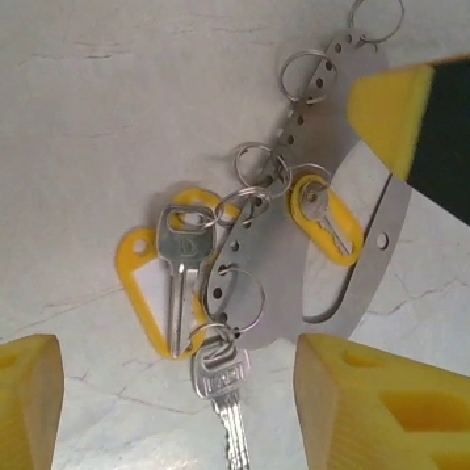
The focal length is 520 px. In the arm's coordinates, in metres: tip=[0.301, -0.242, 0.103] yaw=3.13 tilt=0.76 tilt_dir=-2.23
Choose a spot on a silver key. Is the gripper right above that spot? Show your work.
Silver key: at (185, 244)
Going straight down, the gripper lands at: (46, 309)
Offset right in the image ≈ 0.050 m
Offset up in the image ≈ 0.020 m
Image right, in the arm's axes = (cos(yaw), sin(yaw)) = (cos(3.13), sin(3.13)) = (-1.000, 0.012)
Image up, in the arm's axes = (-sin(yaw), cos(yaw)) = (-0.012, -1.000)
Move = offset right × image right + offset up × image up = 0.050 × (-1.000, 0.012) + 0.020 × (-0.012, -1.000) = (-0.050, -0.019) m
Goal = tip + move = (0.301, -0.242) + (-0.050, -0.019) = (0.251, -0.261) m
Length of the move = √((-0.050)² + (-0.019)²) = 0.053 m
Lined up (within 0.02 m)? 0.053 ≥ 0.02, so no
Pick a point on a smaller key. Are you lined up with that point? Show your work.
Smaller key: at (317, 193)
Going straight down, the gripper lands at: (46, 309)
Offset right in the image ≈ 0.111 m
Offset up in the image ≈ 0.040 m
Image right, in the arm's axes = (cos(yaw), sin(yaw)) = (cos(3.13), sin(3.13)) = (-1.000, 0.012)
Image up, in the arm's axes = (-sin(yaw), cos(yaw)) = (-0.012, -1.000)
Move = offset right × image right + offset up × image up = 0.111 × (-1.000, 0.012) + 0.040 × (-0.012, -1.000) = (-0.111, -0.039) m
Goal = tip + move = (0.301, -0.242) + (-0.111, -0.039) = (0.190, -0.281) m
Length of the move = √((-0.111)² + (-0.039)²) = 0.118 m
Lined up (within 0.02 m)? 0.118 ≥ 0.02, so no
